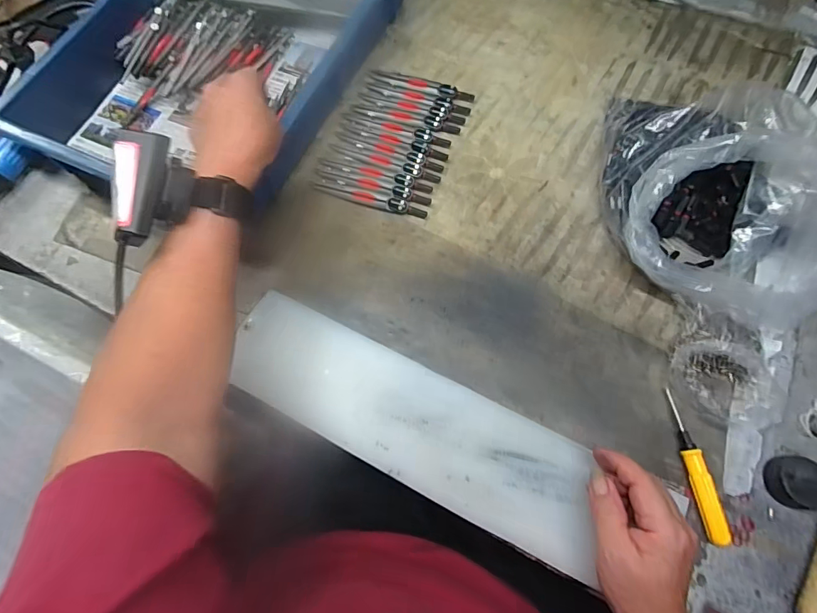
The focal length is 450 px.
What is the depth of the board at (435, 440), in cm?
38.7
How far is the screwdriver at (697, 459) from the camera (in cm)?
36.8
